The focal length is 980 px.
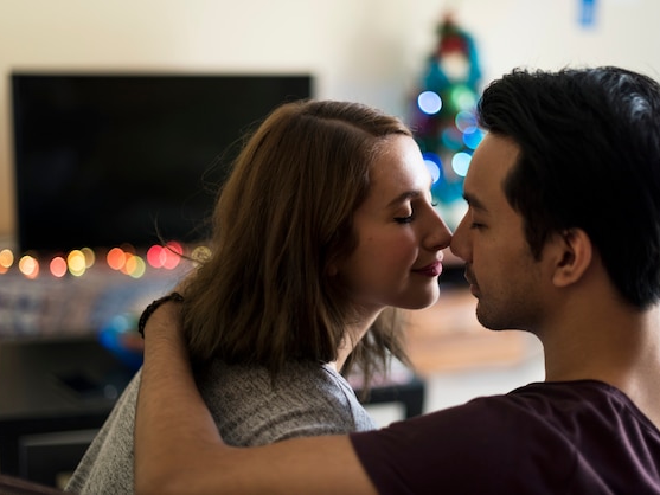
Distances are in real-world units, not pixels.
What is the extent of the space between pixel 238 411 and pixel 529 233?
16.8 inches

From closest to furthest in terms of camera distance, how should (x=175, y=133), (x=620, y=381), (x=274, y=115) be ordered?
(x=620, y=381) → (x=274, y=115) → (x=175, y=133)

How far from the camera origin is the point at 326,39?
397 centimetres

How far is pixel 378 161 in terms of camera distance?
4.55 feet

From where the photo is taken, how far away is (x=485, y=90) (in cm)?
133

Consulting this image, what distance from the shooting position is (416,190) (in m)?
1.43

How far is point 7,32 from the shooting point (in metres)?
3.54

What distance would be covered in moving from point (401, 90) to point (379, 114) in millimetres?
2697

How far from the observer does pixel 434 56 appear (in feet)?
12.8

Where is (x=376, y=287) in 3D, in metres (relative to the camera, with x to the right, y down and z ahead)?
(0.07, 0.06, 1.42)

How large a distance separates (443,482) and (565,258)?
12.9 inches

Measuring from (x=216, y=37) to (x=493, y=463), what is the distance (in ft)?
9.94

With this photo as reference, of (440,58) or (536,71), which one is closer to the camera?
(536,71)

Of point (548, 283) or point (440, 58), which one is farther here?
point (440, 58)

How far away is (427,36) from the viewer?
4.08 m

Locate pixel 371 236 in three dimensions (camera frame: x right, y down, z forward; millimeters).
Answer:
(59, -16, 1386)

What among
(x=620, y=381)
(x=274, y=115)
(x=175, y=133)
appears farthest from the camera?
(x=175, y=133)

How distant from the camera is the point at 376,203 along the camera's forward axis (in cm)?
138

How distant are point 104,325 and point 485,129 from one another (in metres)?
2.40

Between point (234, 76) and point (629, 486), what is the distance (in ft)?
8.91

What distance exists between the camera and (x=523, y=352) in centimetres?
408

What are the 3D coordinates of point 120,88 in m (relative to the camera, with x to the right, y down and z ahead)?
(-0.74, -0.56, 3.45)

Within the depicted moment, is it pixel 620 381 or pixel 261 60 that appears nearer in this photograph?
pixel 620 381
